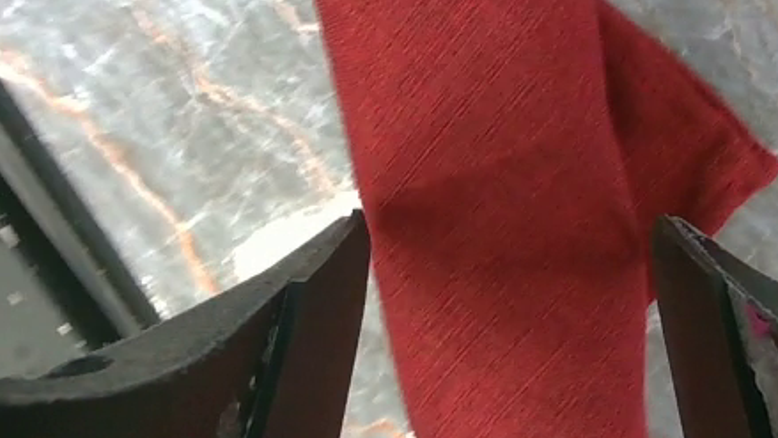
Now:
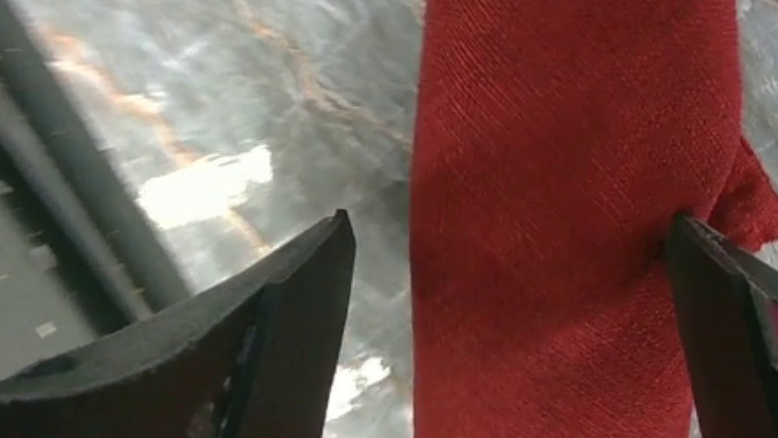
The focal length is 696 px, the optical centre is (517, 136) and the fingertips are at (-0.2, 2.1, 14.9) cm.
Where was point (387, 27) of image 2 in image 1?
[258, 27]
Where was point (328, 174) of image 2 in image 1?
[226, 158]
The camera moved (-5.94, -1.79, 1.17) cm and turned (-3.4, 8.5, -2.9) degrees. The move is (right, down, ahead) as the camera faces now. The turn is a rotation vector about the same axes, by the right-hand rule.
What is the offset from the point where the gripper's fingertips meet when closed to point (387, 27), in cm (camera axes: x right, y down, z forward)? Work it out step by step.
Same point in image 1: (258, 27)
Lens distortion: small
Without the rotation = (258, 27) rotated by (3.4, -8.5, 2.9) degrees = (136, -42)
Shift in x = 136 - 387 = -251 px
Pixels from centre = 136 - 517 = -381 px
Depth = (focal length · move right - pixels from centre · move ahead) / shift = (696 · (-5.94) - (-381) · 1.17) / (-251) = (-4134.24 - (-445.77)) / (-251) = -3688.47 / (-251) = 14.7 cm
Right of the camera = (x - centre x) · depth / focal length = (387 - 517) · 14.7 / 696 = -2.7 cm
Down from the camera = (y - centre y) · depth / focal length = (27 - 136) · 14.7 / 696 = -2.3 cm
Offset = (right, down, depth) - fingertips = (-2.7, -2.3, 14.7) - (-0.2, 2.1, 14.9) = (-2.5, -4.4, -0.2) cm
Between the fingers? no
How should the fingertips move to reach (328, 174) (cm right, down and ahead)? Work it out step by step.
Same point in image 1: (226, 158)
Lens distortion: small
Without the rotation = (226, 158) rotated by (3.4, -8.5, 2.9) degrees = (96, 98)
Shift in x = 96 - 328 = -232 px
Pixels from centre = 96 - 517 = -421 px
Depth = (focal length · move right - pixels from centre · move ahead) / shift = (696 · (-5.94) - (-421) · 1.17) / (-232) = (-4134.24 - (-492.57)) / (-232) = -3641.67 / (-232) = 15.7 cm
Right of the camera = (x - centre x) · depth / focal length = (328 - 517) · 15.7 / 696 = -4.3 cm
Down from the camera = (y - centre y) · depth / focal length = (174 - 136) · 15.7 / 696 = 0.9 cm
Offset = (right, down, depth) - fingertips = (-4.3, 0.9, 15.7) - (-0.2, 2.1, 14.9) = (-4.1, -1.2, 0.8) cm
Between the fingers? maybe
